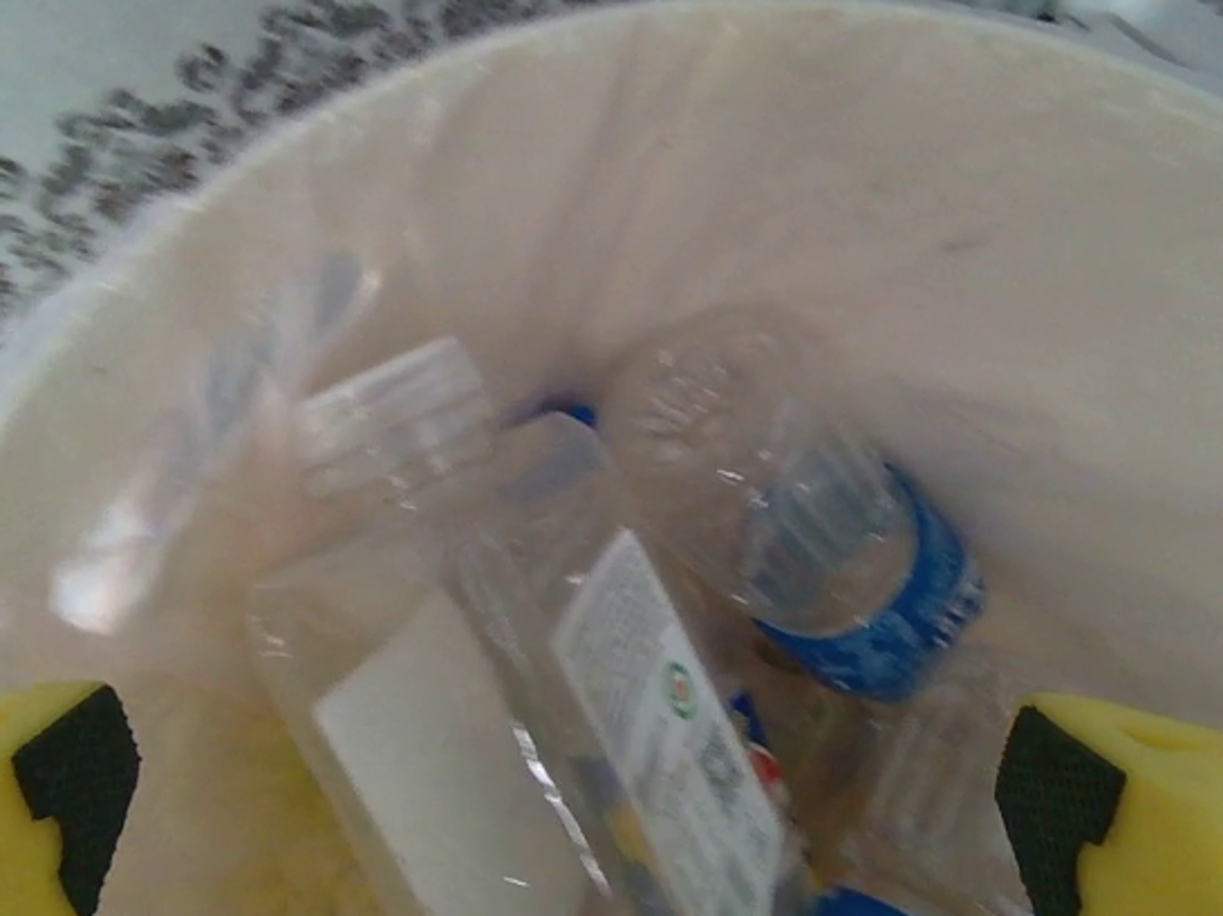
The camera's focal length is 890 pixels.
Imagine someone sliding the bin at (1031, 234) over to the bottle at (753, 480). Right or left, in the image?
left
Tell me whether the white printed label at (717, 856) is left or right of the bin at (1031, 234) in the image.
left
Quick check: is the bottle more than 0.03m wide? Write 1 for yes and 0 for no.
1
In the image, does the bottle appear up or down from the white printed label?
up
